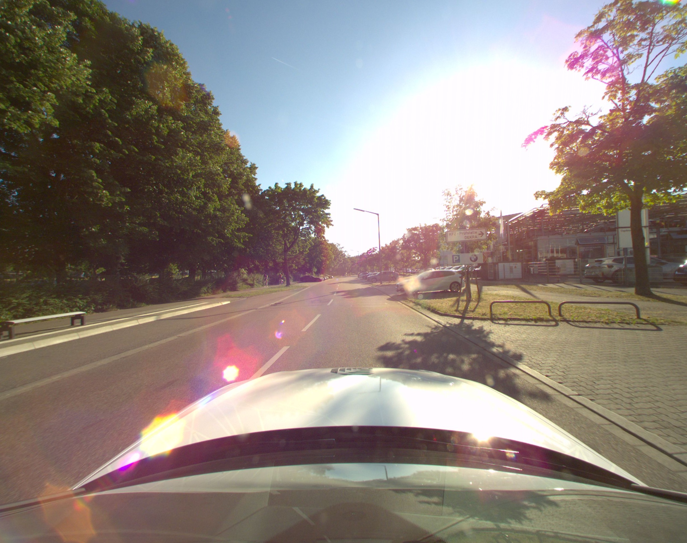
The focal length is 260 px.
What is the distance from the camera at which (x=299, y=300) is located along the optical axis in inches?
669

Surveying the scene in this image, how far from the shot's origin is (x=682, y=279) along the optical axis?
11.0 m

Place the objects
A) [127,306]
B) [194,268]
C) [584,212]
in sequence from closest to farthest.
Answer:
[584,212], [127,306], [194,268]

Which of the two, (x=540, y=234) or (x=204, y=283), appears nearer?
(x=204, y=283)

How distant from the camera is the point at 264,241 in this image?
25824 millimetres

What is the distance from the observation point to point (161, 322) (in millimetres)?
9693

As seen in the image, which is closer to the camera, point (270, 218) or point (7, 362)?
point (7, 362)

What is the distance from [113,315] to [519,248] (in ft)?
157

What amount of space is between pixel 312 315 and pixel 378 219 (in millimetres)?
21678

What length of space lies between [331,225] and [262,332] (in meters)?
27.7

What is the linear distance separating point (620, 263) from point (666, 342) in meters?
12.2

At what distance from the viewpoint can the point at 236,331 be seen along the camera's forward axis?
303 inches

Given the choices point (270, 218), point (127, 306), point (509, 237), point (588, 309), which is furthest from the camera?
point (509, 237)

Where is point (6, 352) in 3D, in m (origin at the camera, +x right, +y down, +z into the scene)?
(-7.65, 1.82, 5.75)

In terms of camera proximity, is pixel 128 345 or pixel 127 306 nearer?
pixel 128 345

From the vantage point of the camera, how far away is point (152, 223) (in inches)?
570

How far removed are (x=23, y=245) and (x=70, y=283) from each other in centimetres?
222

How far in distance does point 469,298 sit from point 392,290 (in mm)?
9273

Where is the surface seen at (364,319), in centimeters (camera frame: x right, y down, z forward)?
(55, 163, 861)

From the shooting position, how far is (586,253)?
3084cm

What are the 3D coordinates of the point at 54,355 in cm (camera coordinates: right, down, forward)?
(-655, 189, 574)

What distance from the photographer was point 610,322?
6.30 meters

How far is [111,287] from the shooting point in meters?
13.5
